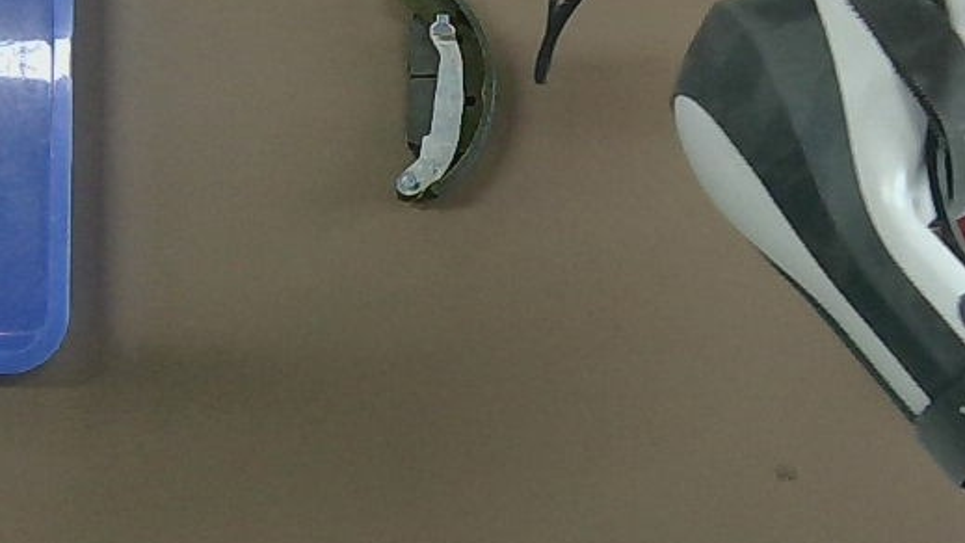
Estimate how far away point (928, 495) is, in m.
0.837
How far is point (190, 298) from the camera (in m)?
0.848
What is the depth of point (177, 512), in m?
0.832
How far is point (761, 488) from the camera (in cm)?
83.9
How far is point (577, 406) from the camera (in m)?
0.839
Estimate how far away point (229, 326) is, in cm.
84.6
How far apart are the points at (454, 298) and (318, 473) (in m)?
0.145
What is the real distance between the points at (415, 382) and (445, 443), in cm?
4.5
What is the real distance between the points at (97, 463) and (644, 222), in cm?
39.4
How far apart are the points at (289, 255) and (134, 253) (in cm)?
10.3
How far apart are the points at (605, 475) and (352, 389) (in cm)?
17.6
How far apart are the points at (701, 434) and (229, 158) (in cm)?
36.4
